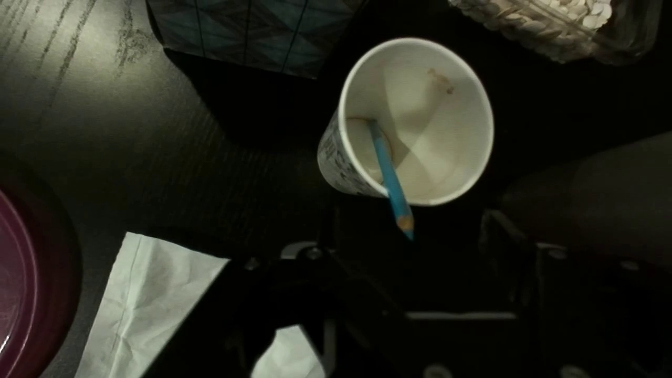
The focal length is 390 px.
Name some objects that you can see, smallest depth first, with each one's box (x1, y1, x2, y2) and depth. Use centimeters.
- blue colored pencil: [368, 120, 414, 241]; 15.5 cm
- dark red bowl: [0, 160, 81, 378]; 22.3 cm
- patterned tissue box: [148, 0, 367, 78]; 23.4 cm
- white paper: [75, 233, 325, 378]; 24.2 cm
- white paper cup: [318, 38, 494, 206]; 24.8 cm
- clear plastic container: [448, 0, 663, 65]; 35.1 cm

